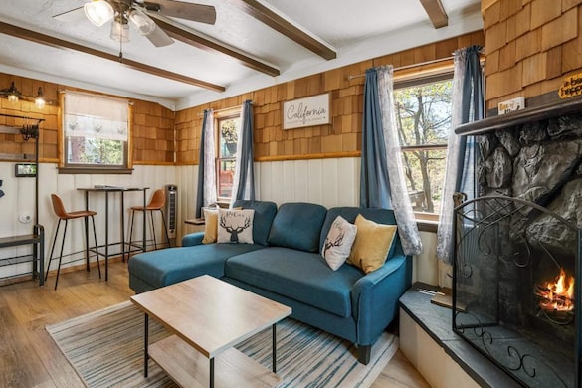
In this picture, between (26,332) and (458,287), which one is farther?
(26,332)

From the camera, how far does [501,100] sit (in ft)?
6.19

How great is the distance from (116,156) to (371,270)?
407cm

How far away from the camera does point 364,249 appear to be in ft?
7.92

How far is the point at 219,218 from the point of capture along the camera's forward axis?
3.51 meters

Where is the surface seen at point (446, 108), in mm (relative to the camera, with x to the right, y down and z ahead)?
(1365, -749, 2711)

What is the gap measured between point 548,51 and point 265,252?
8.11 ft

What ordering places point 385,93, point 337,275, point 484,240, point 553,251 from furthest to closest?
point 385,93, point 337,275, point 484,240, point 553,251

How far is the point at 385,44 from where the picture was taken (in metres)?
2.90

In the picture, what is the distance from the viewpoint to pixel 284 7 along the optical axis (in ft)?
7.85

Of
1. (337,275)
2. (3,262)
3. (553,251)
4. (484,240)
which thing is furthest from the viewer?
(3,262)

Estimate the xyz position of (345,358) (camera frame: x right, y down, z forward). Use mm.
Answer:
(383, 1159, 2145)

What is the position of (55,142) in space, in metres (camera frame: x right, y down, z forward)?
(-3.06, -0.66, 3.91)

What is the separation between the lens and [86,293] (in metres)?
3.27

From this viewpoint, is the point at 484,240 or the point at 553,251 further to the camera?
the point at 484,240

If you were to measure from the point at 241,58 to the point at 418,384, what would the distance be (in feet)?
10.6

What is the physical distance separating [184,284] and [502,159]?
7.41 feet

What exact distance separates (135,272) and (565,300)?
305 cm

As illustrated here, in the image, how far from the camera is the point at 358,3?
7.77 feet

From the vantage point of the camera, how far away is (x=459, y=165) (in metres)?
2.36

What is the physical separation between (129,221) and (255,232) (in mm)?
2394

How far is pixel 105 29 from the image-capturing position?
106 inches

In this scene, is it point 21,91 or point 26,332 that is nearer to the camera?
point 26,332
